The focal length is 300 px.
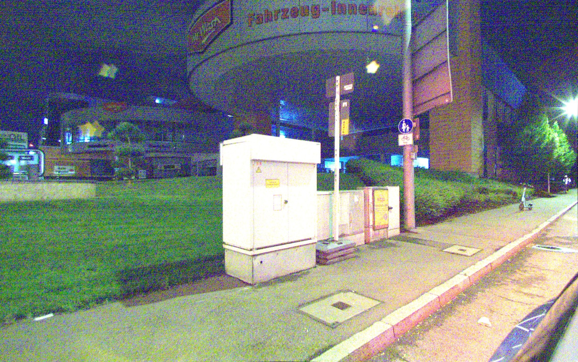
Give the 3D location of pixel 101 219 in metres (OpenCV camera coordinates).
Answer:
(-3.43, 0.75, 5.58)

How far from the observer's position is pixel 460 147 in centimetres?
2447

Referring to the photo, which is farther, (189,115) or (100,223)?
(189,115)

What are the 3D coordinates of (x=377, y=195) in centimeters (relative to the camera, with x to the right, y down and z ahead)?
(206, 40, 670)

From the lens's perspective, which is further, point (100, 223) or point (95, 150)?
point (95, 150)

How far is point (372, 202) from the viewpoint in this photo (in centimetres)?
654

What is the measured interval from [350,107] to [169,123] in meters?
55.5

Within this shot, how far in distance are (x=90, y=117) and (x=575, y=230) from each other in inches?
2251

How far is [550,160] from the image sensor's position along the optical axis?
27447 millimetres

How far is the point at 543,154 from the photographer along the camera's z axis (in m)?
28.5

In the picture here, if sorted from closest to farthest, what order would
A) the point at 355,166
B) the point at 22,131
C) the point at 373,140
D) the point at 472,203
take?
the point at 472,203 → the point at 355,166 → the point at 373,140 → the point at 22,131

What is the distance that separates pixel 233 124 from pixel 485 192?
3845cm

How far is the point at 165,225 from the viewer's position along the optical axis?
19.4 feet

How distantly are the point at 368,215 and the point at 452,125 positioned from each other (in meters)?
22.5

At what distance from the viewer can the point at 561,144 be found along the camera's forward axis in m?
30.4

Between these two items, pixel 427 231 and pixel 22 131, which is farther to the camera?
pixel 22 131

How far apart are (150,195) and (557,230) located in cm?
1182

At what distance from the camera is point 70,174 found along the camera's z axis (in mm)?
54330

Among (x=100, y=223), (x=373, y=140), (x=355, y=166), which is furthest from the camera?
(x=373, y=140)

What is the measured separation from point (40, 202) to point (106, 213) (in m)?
1.22

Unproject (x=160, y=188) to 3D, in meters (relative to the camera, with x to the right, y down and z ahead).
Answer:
(-4.33, 0.38, 10.40)

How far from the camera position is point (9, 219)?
4.94 m

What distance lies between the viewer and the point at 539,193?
82.4 ft
